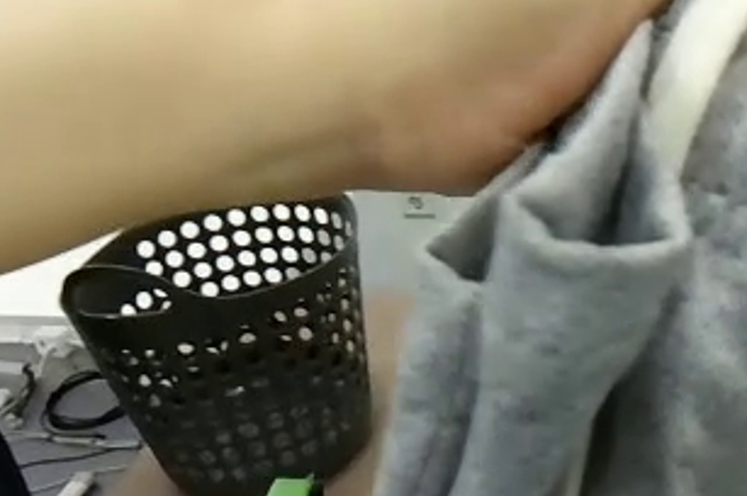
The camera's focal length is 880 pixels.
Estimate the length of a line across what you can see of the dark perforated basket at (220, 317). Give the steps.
Real size ~ 21.0 cm
Edges: (102, 370), (364, 341)
Apparent size = sqrt((364 - 102)**2 + (370 - 341)**2) = 264 px
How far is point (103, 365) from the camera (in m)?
0.627
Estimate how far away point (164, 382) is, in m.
0.614
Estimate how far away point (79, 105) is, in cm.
16.0
